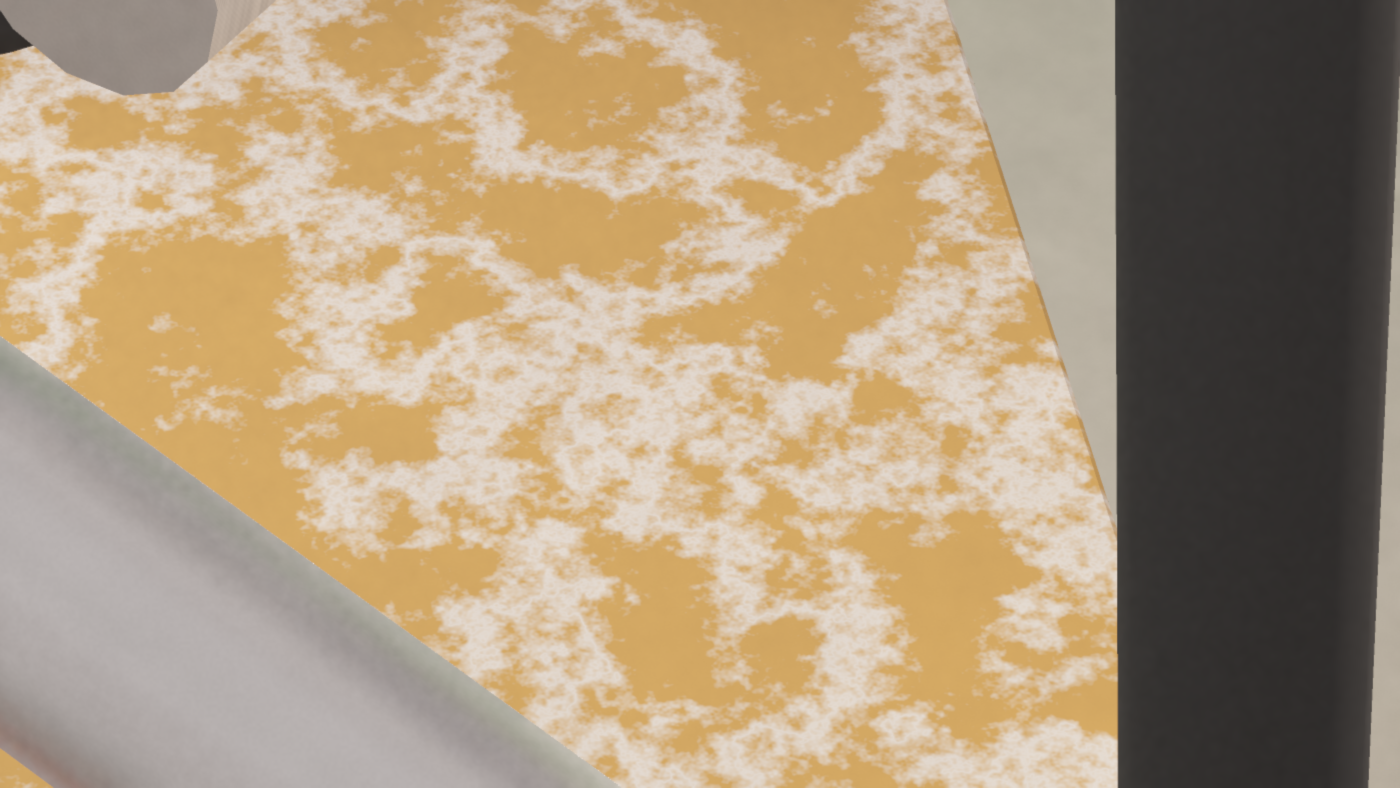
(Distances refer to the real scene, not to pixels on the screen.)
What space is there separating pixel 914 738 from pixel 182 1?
0.575 metres

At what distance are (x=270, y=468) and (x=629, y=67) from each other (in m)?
0.256

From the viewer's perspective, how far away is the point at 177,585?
0.729 meters

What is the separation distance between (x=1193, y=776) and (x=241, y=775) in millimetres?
235

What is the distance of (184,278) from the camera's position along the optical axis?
1.595 metres

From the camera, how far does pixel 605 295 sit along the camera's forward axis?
1.592 meters

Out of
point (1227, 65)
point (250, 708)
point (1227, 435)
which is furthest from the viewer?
point (1227, 435)

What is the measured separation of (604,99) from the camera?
5.503 ft

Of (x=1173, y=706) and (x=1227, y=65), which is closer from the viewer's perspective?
(x=1227, y=65)

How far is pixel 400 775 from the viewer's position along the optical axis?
0.723 metres

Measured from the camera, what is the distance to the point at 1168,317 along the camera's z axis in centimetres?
81.8

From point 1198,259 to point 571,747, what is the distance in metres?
0.646

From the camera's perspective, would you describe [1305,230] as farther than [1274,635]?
No

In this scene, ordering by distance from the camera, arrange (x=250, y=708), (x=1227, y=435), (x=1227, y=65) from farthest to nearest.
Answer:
1. (x=1227, y=435)
2. (x=1227, y=65)
3. (x=250, y=708)

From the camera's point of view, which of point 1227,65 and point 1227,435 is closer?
point 1227,65

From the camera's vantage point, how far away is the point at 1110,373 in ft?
8.340

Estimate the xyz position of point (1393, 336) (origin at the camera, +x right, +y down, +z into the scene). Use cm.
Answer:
(39.5, -3.3, 257.1)

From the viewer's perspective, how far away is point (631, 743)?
1426mm

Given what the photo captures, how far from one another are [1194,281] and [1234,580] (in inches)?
2.73

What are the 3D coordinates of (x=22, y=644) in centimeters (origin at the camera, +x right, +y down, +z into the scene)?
(-10.9, 4.0, 72.9)

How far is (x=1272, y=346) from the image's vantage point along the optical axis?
32.05 inches

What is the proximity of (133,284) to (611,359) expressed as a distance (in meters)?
0.173

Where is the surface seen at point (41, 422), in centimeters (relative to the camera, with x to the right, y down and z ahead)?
(-10.8, 0.5, 74.0)
